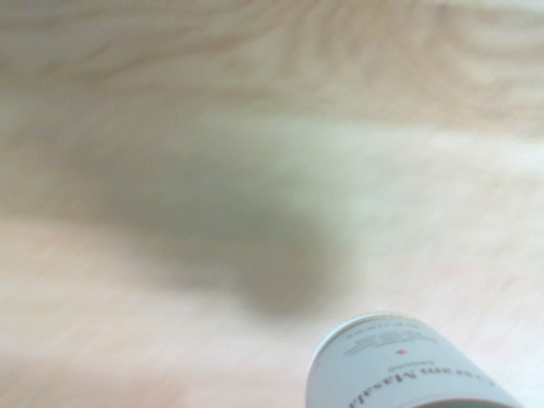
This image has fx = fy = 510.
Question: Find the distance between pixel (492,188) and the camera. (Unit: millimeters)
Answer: 194 millimeters from the camera.

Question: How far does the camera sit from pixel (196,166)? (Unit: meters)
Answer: I'd say 0.193 meters.

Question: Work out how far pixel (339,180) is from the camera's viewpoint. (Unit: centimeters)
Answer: Approximately 19.3 centimeters.

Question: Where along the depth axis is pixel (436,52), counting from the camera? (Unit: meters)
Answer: About 0.190 meters.

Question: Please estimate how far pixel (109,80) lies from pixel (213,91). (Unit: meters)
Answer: Somewhere around 0.038 meters.

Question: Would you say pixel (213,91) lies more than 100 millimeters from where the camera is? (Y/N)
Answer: Y

